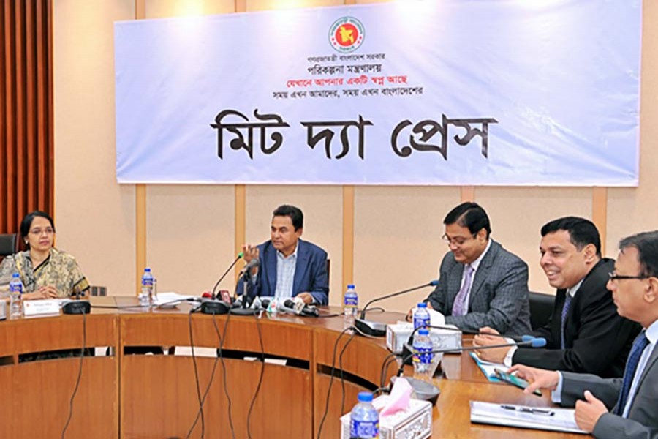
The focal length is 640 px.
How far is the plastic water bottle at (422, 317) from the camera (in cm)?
232.2
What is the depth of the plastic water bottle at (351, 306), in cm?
312.3
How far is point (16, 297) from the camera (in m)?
3.223
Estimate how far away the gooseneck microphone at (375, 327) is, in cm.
265.8
